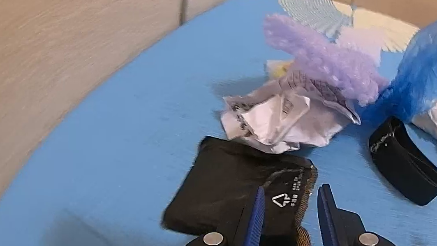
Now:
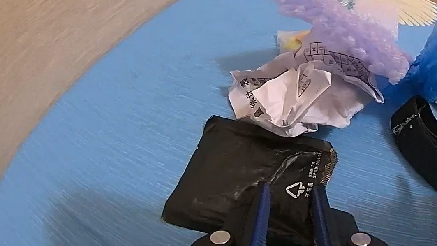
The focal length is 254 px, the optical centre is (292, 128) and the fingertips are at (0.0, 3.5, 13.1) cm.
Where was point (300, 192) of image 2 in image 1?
[285, 202]
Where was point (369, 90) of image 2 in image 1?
[346, 113]
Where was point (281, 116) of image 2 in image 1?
[267, 136]
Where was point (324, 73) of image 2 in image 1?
[303, 98]
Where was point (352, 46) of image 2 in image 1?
[326, 74]
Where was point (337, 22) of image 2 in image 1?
[315, 53]
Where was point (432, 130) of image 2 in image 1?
[406, 147]
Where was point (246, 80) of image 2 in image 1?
[237, 105]
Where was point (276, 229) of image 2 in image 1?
[267, 233]
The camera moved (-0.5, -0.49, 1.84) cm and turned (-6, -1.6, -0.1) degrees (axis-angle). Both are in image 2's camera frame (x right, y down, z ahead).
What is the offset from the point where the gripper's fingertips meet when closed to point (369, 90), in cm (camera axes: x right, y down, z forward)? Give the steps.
Match in image 1: (346, 113)
Lens distortion: too large to triangulate
Depth by eye ~ 15.0 cm
Right of the camera ~ 4.7 cm
Down from the camera ~ -2.3 cm
From the fingertips = (right, down, depth) - fingertips = (4.7, -2.3, 15.0) - (0.0, 3.5, 13.1) = (4.7, -5.8, 1.9) cm
Would closing now pinch that exact spot? no
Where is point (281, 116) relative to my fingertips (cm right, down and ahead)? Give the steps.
Match in image 1: (267, 136)
Lens distortion: small
With the camera's turn undone = (267, 136) rotated by (6, 1.6, 0.1) degrees = (274, 109)
Parallax in x = 274 - 281 = -7 px, too small to triangulate
Depth by eye ~ 12.7 cm
Right of the camera = (x - centre x) * depth / focal length = (281 - 292) * 12.7 / 254 = -0.5 cm
Down from the camera = (y - centre y) * depth / focal length = (116 - 128) * 12.7 / 254 = -0.6 cm
From the fingertips = (right, down, depth) - fingertips = (-0.5, -0.6, 12.7) - (0.0, 3.5, 13.1) = (-0.5, -4.1, -0.4) cm
Would closing now pinch that exact spot? no
